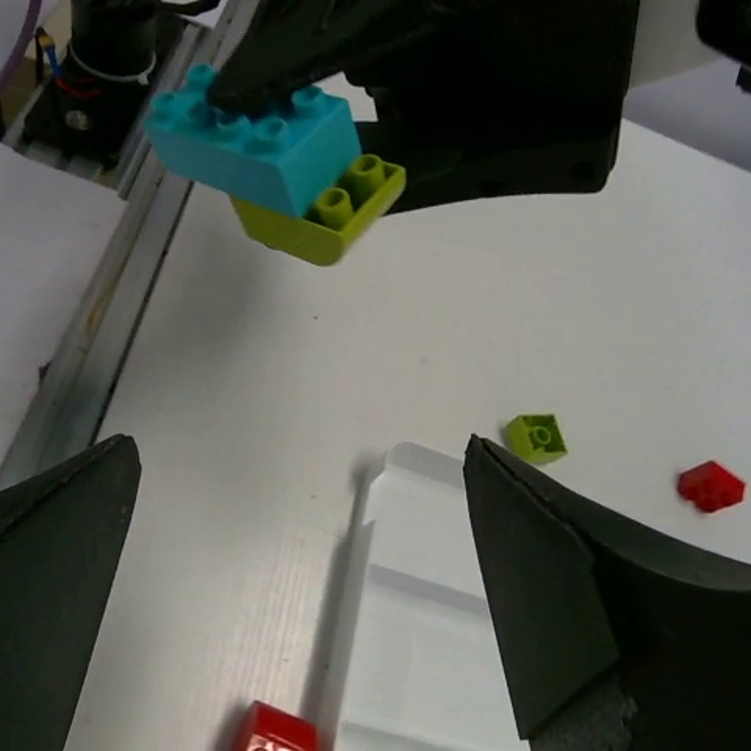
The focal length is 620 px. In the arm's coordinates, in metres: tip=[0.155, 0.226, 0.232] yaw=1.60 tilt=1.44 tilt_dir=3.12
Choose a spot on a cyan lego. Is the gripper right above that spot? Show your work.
Cyan lego: pixel (274, 160)
Spot straight below the gripper: (170, 615)
Offset right in the image ≈ -0.018 m (measured in the arm's xy plane; from this camera angle, the point appears right of the landing spot)
Offset up in the image ≈ 0.075 m
Image right, in the arm's axes = (cos(yaw), sin(yaw)) = (cos(1.60), sin(1.60)) = (-0.029, 1.000)
Image up, in the arm's axes = (-sin(yaw), cos(yaw)) = (-1.000, -0.029)
Move = offset right × image right + offset up × image up = -0.018 × (-0.029, 1.000) + 0.075 × (-1.000, -0.029) = (-0.074, -0.020) m
New position = tip + move = (0.155, 0.226) + (-0.074, -0.020) = (0.081, 0.206) m
Distance to move = √((-0.074)² + (-0.020)²) = 0.077 m
Lined up (within 0.02 m)? 0.077 ≥ 0.02, so no
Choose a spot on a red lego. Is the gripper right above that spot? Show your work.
Red lego: pixel (709, 485)
Spot straight below the gripper: (170, 615)
Offset right in the image ≈ 0.385 m
Offset up in the image ≈ 0.115 m
Image right, in the arm's axes = (cos(yaw), sin(yaw)) = (cos(1.60), sin(1.60)) = (-0.029, 1.000)
Image up, in the arm's axes = (-sin(yaw), cos(yaw)) = (-1.000, -0.029)
Move = offset right × image right + offset up × image up = 0.385 × (-0.029, 1.000) + 0.115 × (-1.000, -0.029) = (-0.126, 0.382) m
New position = tip + move = (0.155, 0.226) + (-0.126, 0.382) = (0.029, 0.608) m
Distance to move = √((-0.126)² + 0.382²) = 0.402 m
Lined up (within 0.02 m)? 0.402 ≥ 0.02, so no
